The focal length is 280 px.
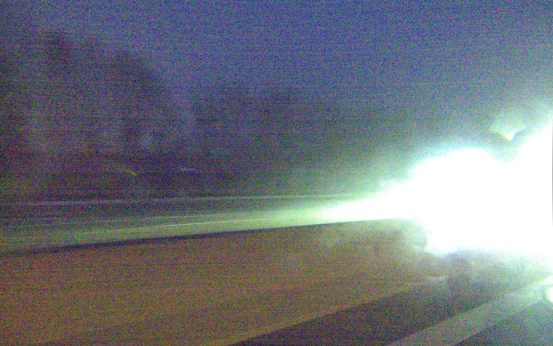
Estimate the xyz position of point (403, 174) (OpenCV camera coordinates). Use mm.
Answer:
(25300, -122, 57192)

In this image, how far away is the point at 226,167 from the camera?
3861cm

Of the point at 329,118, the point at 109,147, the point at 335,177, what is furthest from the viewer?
the point at 329,118

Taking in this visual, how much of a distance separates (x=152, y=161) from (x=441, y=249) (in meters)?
34.5

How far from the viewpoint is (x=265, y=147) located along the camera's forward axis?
41.0 m

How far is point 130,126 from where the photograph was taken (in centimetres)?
3630

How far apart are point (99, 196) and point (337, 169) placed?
36190 mm

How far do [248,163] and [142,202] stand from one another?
17.5 meters

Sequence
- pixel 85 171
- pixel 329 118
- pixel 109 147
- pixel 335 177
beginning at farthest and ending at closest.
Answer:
pixel 329 118, pixel 335 177, pixel 109 147, pixel 85 171

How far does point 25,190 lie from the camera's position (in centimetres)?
2473

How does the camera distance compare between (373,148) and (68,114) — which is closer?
(68,114)

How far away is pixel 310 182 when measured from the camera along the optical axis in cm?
4219

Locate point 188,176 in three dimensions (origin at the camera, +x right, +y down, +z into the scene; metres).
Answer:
(-10.86, 0.10, 34.03)

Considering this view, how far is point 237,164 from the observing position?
39.8 metres

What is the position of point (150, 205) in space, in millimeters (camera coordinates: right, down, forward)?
(-12115, 2750, 26786)

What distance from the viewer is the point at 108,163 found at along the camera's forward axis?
31.6 metres

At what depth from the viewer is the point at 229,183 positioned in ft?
114

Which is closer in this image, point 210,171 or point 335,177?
point 210,171

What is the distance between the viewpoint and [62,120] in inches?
1412

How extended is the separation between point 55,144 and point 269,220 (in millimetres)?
29195

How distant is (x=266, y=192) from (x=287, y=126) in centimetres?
1036

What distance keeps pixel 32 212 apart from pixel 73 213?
8.47ft

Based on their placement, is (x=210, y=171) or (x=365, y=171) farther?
(x=365, y=171)
